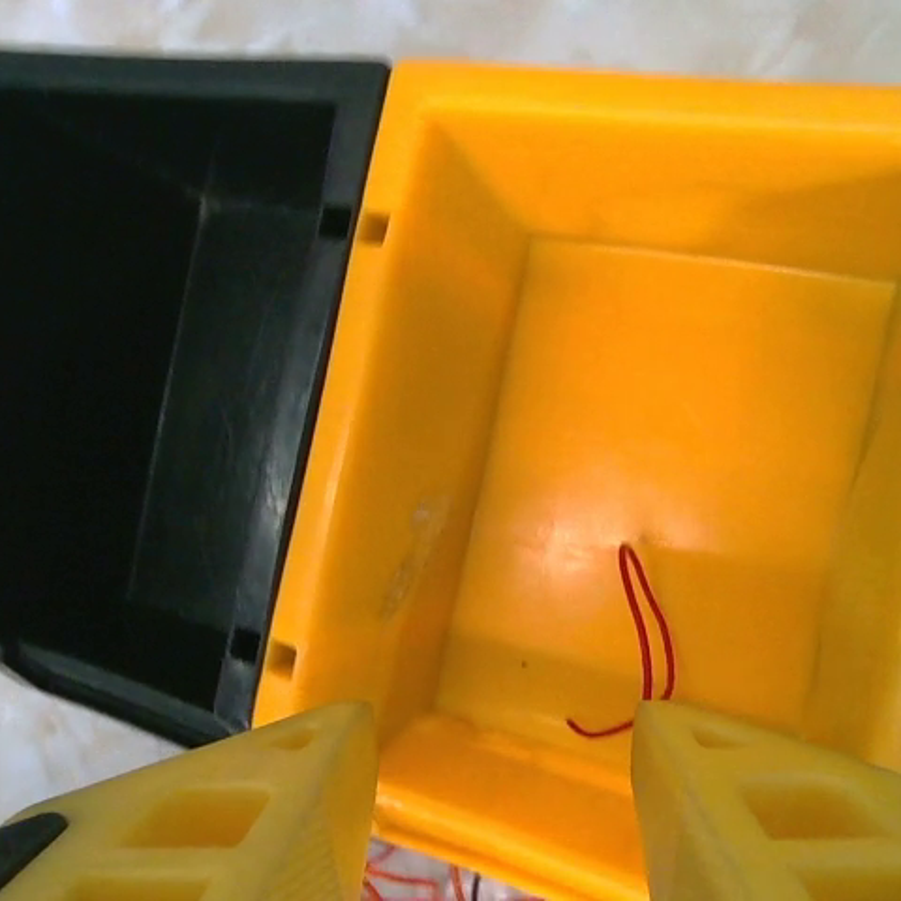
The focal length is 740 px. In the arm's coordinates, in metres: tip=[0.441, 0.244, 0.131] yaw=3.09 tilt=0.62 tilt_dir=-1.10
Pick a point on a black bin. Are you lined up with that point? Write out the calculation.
Black bin: pixel (151, 214)
Where the gripper would land if it went straight down: (642, 619)
Error right in the picture ≈ -0.148 m
Error up in the picture ≈ 0.124 m
Picture right, in the arm's axes = (cos(yaw), sin(yaw)) = (cos(3.09), sin(3.09)) = (-0.999, 0.052)
Picture up, in the arm's axes = (-sin(yaw), cos(yaw)) = (-0.052, -0.999)
Move = error right × picture right + error up × picture up = -0.148 × (-0.999, 0.052) + 0.124 × (-0.052, -0.999) = (0.141, -0.132) m
Goal = tip + move = (0.441, 0.244) + (0.141, -0.132) = (0.582, 0.112) m
Length of the move = √(0.141² + (-0.132)²) = 0.193 m
Lined up (within 0.02 m)? 0.193 ≥ 0.02, so no
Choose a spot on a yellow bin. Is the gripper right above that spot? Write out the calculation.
Yellow bin: pixel (710, 327)
Where the gripper would land if it went straight down: (642, 619)
Error right in the picture ≈ 0.020 m
Error up in the picture ≈ 0.078 m
Picture right, in the arm's axes = (cos(yaw), sin(yaw)) = (cos(3.09), sin(3.09)) = (-0.999, 0.052)
Picture up, in the arm's axes = (-sin(yaw), cos(yaw)) = (-0.052, -0.999)
Move = error right × picture right + error up × picture up = 0.020 × (-0.999, 0.052) + 0.078 × (-0.052, -0.999) = (-0.024, -0.077) m
Goal = tip + move = (0.441, 0.244) + (-0.024, -0.077) = (0.417, 0.167) m
Length of the move = √((-0.024)² + (-0.077)²) = 0.081 m
Lined up (within 0.02 m)? 0.081 ≥ 0.02, so no
